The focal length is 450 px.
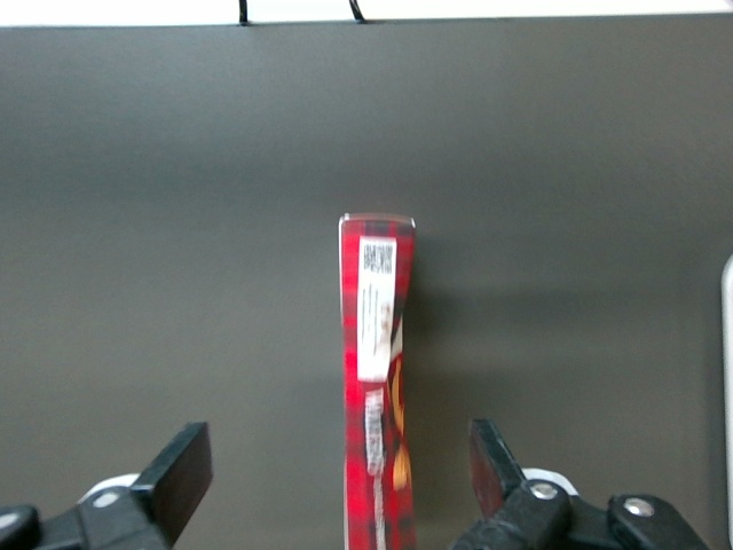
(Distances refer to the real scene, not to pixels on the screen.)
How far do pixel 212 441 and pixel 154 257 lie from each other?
0.153 metres

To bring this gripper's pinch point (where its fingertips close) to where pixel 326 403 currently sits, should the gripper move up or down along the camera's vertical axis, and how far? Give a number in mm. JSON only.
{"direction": "down", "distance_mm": 44}

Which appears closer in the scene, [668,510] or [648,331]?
[668,510]

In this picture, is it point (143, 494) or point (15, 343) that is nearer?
point (143, 494)

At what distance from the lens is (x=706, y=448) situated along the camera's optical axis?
1.146ft

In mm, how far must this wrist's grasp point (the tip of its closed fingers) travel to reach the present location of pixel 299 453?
210

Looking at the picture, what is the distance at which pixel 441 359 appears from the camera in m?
0.348

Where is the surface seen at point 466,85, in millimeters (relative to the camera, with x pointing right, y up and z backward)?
(75, 150, -340)

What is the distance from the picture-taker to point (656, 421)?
349mm

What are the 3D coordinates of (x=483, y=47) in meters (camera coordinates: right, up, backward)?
(0.088, 0.179, -0.339)

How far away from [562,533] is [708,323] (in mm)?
339

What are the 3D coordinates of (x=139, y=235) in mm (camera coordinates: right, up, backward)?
(-180, 36, -346)

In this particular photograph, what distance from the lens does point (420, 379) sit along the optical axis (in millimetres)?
349

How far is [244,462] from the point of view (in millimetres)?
352

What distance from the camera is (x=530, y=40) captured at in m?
0.339

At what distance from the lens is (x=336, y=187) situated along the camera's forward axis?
0.344 metres

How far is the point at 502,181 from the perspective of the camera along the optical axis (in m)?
0.343

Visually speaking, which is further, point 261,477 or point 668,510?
point 261,477

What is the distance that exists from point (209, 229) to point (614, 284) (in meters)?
0.319

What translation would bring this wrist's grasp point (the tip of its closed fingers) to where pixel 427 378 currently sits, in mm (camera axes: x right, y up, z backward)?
(58, -24, -185)

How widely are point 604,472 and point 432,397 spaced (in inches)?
5.91

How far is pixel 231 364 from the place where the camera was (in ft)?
1.145

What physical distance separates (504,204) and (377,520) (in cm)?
23.8

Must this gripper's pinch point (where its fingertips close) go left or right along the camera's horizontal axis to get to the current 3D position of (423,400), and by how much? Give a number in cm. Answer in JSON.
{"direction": "right", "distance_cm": 5.4}

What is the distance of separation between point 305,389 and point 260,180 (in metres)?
0.166
